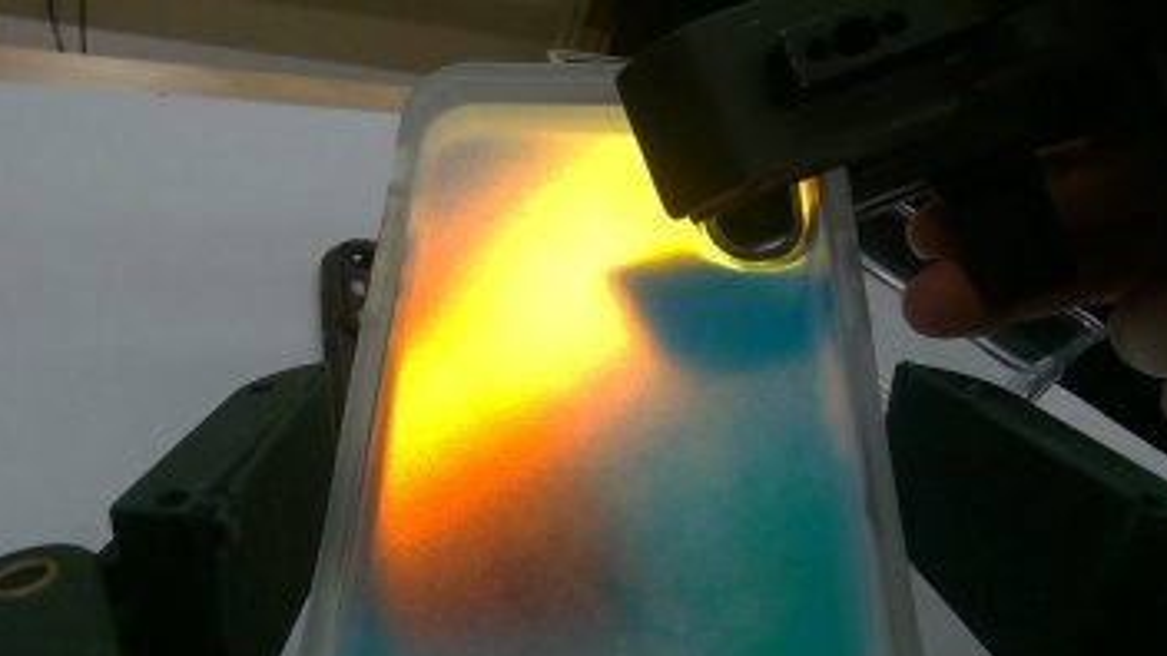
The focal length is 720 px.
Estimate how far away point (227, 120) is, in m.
0.352
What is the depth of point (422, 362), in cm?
9.5
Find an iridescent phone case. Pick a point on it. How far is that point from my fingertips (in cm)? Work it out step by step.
Where the fingertips would meet: at (598, 410), depth ≈ 11.2 cm
Iridescent phone case: at (608, 607), depth ≈ 8.1 cm
Forward = object depth − fingertip depth = 8.1 − 11.2 = -3.1 cm
Right of the fingertips ≈ -0.1 cm
Down from the fingertips ≈ 2.2 cm
Total distance = √(forward² + right² + down²) = √((-3.1)² + (-0.1)² + 2.2²) = 3.8 cm
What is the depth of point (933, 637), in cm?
22.7
